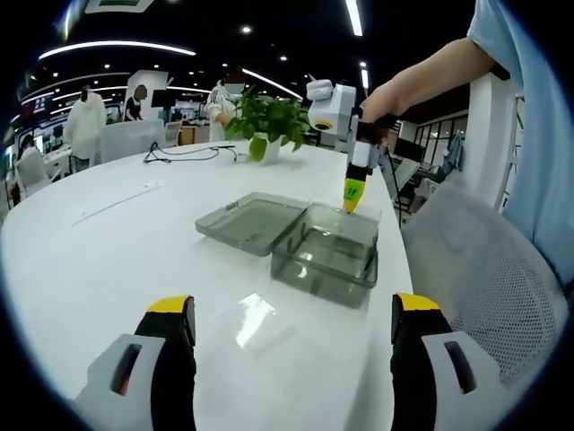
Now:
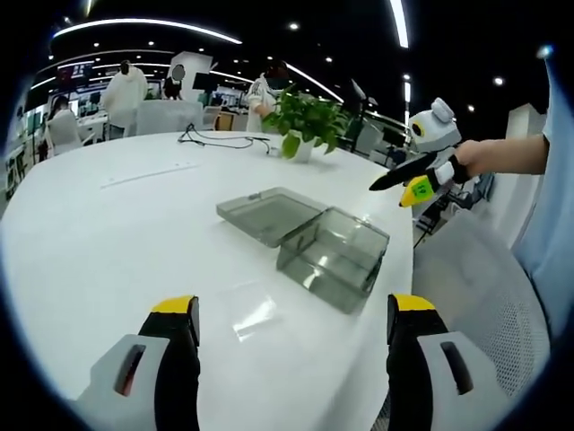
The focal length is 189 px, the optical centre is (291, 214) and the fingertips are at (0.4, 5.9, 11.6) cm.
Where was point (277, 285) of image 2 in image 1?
[276, 294]
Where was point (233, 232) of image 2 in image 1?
[217, 246]
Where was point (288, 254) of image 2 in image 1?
[279, 259]
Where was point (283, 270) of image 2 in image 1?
[279, 277]
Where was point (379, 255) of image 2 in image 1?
[373, 242]
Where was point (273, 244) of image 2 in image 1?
[264, 252]
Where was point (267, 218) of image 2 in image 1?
[251, 226]
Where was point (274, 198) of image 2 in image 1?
[252, 204]
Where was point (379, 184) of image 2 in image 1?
[351, 172]
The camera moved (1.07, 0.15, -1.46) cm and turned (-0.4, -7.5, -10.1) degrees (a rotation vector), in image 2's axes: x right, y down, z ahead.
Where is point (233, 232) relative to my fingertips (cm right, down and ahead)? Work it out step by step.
Match in image 1: (217, 246)
Lens distortion: small
Corrected for the turn = (217, 246) rotated by (0.4, 7.5, 10.1) degrees = (240, 233)
Parallax in x = 240 - 233 = 7 px, too small to triangulate
Depth ≈ 27.7 cm
Right of the camera ≈ -8.8 cm
Down from the camera ≈ 2.7 cm
From the fingertips = (right, down, depth) - fingertips = (-8.8, 2.7, 27.7) - (0.4, 5.9, 11.6) = (-9.2, -3.2, 16.1) cm
Between the fingers? no
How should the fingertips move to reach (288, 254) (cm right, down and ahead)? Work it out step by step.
Match in image 1: (279, 259)
Lens distortion: small
Corrected for the turn = (279, 259) rotated by (0.4, 7.5, 10.1) degrees = (296, 257)
Parallax in x = 296 - 288 = 8 px, too small to triangulate
Depth ≈ 21.1 cm
Right of the camera = (x - centre x) × depth / focal length = (288 - 291) × 21.1 / 189 = -0.3 cm
Down from the camera = (y - centre y) × depth / focal length = (254 - 214) × 21.1 / 189 = 4.5 cm
From the fingertips = (right, down, depth) - fingertips = (-0.3, 4.5, 21.1) - (0.4, 5.9, 11.6) = (-0.7, -1.4, 9.5) cm
Between the fingers? no
